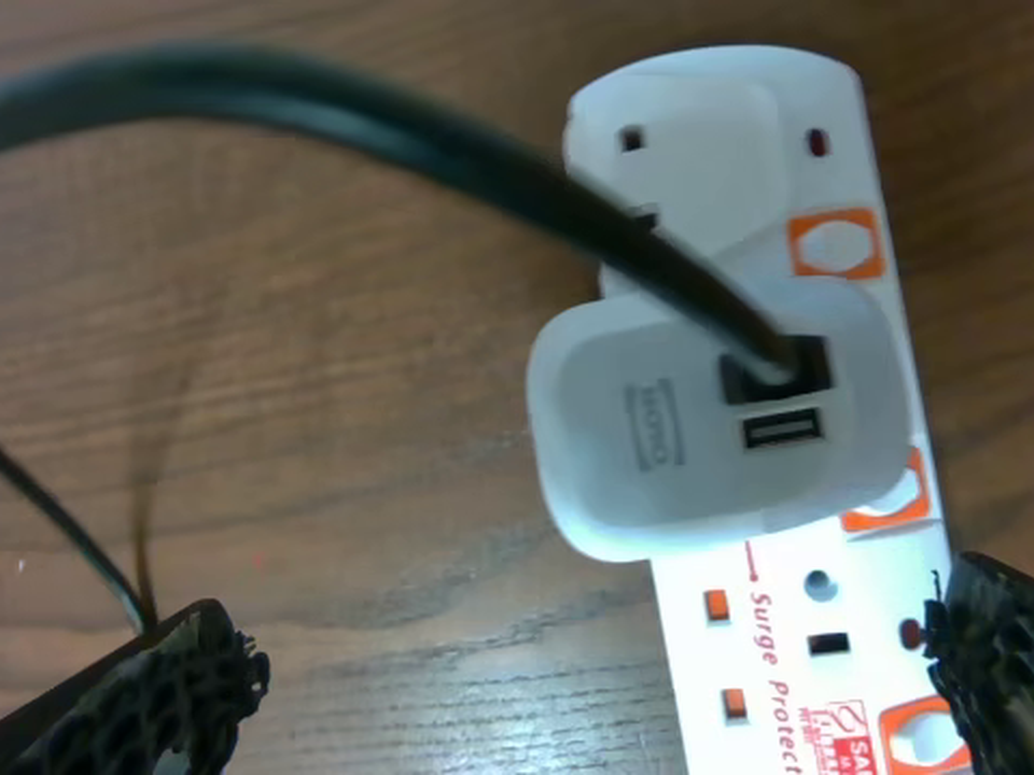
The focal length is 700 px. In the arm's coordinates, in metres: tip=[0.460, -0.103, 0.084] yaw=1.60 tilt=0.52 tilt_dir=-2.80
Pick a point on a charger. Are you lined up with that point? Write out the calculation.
Charger: pixel (696, 459)
Going straight down, the gripper lands at: (598, 581)
Gap right in the picture ~ 0.018 m
Gap up in the picture ~ 0.023 m
Picture right, in the arm's axes = (cos(yaw), sin(yaw)) = (cos(1.60), sin(1.60)) = (-0.029, 1.000)
Picture up, in the arm's axes = (-sin(yaw), cos(yaw)) = (-1.000, -0.029)
Move = gap right * picture right + gap up * picture up = 0.018 * (-0.029, 1.000) + 0.023 * (-1.000, -0.029) = (-0.024, 0.017) m
Goal = tip + move = (0.460, -0.103) + (-0.024, 0.017) = (0.436, -0.086) m
Length of the move = sqrt((-0.024)**2 + 0.017**2) = 0.029 m
Lined up (within 0.02 m)? 0.029 >= 0.02, so no
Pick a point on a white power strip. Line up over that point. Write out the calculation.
White power strip: pixel (716, 132)
Going straight down, the gripper lands at: (598, 581)
Gap right in the picture ~ 0.023 m
Gap up in the picture ~ 0.094 m
Picture right, in the arm's axes = (cos(yaw), sin(yaw)) = (cos(1.60), sin(1.60)) = (-0.029, 1.000)
Picture up, in the arm's axes = (-sin(yaw), cos(yaw)) = (-1.000, -0.029)
Move = gap right * picture right + gap up * picture up = 0.023 * (-0.029, 1.000) + 0.094 * (-1.000, -0.029) = (-0.095, 0.020) m
Goal = tip + move = (0.460, -0.103) + (-0.095, 0.020) = (0.365, -0.083) m
Length of the move = sqrt((-0.095)**2 + 0.020**2) = 0.097 m
Lined up already (within 0.02 m)? 0.097 >= 0.02, so no
